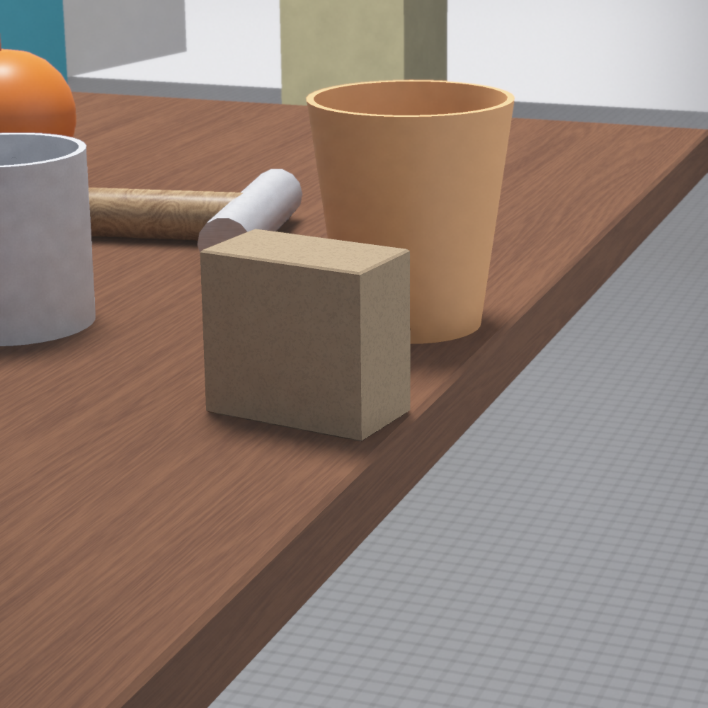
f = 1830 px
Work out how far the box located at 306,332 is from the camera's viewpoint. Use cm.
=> 65.2 centimeters
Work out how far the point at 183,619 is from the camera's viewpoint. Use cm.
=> 52.0 centimeters
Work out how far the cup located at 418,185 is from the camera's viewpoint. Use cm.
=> 73.4 centimeters
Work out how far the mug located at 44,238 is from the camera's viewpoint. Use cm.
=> 76.0 centimeters
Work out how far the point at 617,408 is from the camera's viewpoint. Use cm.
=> 283.2 centimeters
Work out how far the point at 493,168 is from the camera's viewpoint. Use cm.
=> 74.9 centimeters
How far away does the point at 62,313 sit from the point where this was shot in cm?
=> 77.5 centimeters
